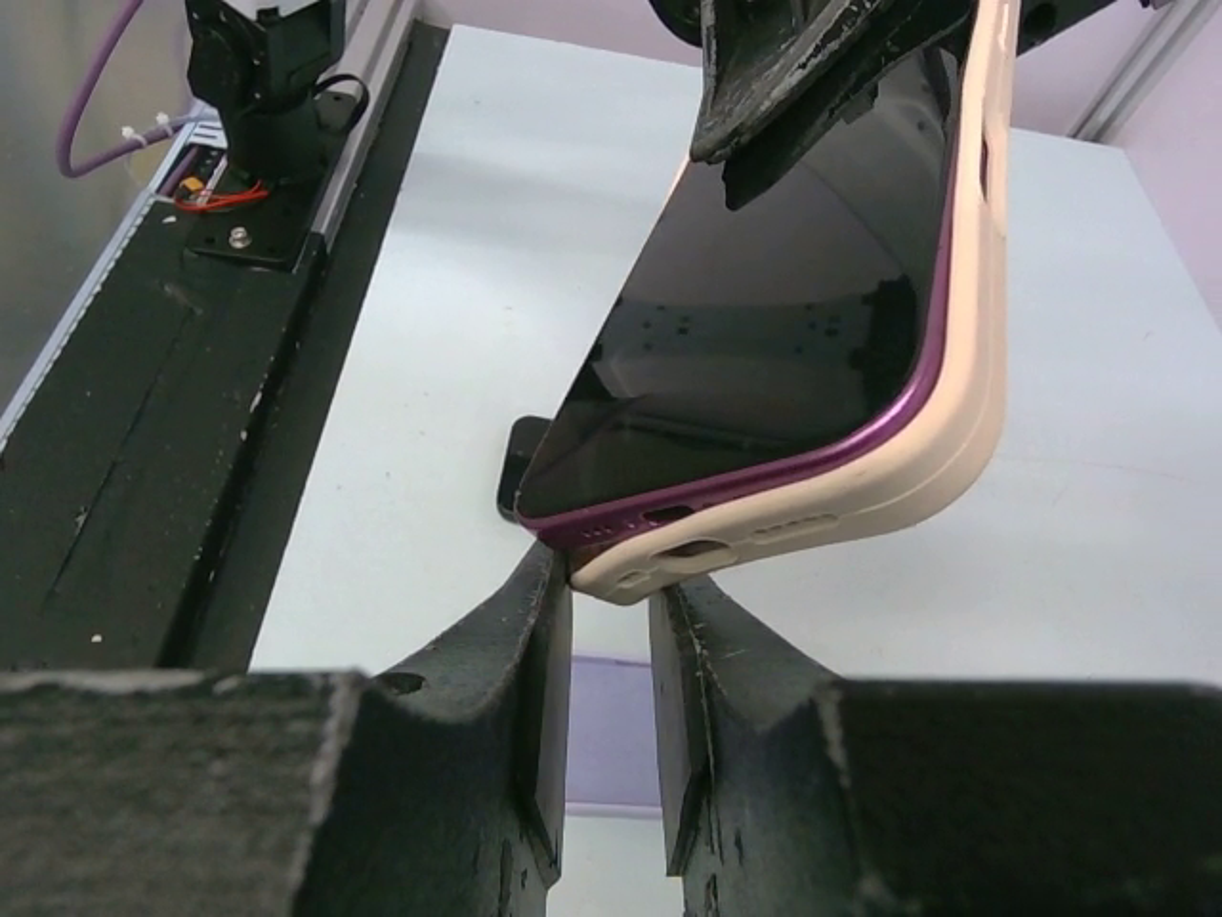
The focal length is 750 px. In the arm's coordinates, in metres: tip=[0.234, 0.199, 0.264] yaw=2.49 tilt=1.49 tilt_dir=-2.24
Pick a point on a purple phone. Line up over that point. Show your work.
Purple phone: at (770, 344)
Going straight down, the gripper lands at: (613, 547)
Error right in the image ≈ 0.011 m
Error up in the image ≈ 0.002 m
Image right, in the arm's axes = (cos(yaw), sin(yaw)) = (cos(2.49), sin(2.49)) = (-0.795, 0.606)
Image up, in the arm's axes = (-sin(yaw), cos(yaw)) = (-0.606, -0.795)
Move = error right * image right + error up * image up = 0.011 * (-0.795, 0.606) + 0.002 * (-0.606, -0.795) = (-0.010, 0.005) m
New position = tip + move = (0.234, 0.199) + (-0.010, 0.005) = (0.224, 0.204) m
Distance to move = sqrt((-0.010)^2 + 0.005^2) = 0.011 m
Lined up to begin with (within 0.02 m)? 0.011 < 0.02, so yes
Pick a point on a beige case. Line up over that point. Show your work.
Beige case: at (923, 469)
Going straight down, the gripper lands at: (613, 547)
Error right in the image ≈ 0.021 m
Error up in the image ≈ -0.026 m (measured parallel to the ground, though from here the point appears above the landing spot)
Image right, in the arm's axes = (cos(yaw), sin(yaw)) = (cos(2.49), sin(2.49)) = (-0.795, 0.606)
Image up, in the arm's axes = (-sin(yaw), cos(yaw)) = (-0.606, -0.795)
Move = error right * image right + error up * image up = 0.021 * (-0.795, 0.606) + (-0.026) * (-0.606, -0.795) = (-0.001, 0.033) m
New position = tip + move = (0.234, 0.199) + (-0.001, 0.033) = (0.233, 0.232) m
Distance to move = sqrt((-0.001)^2 + 0.033^2) = 0.033 m
Lined up to begin with (within 0.02 m)? 0.033 >= 0.02, so no
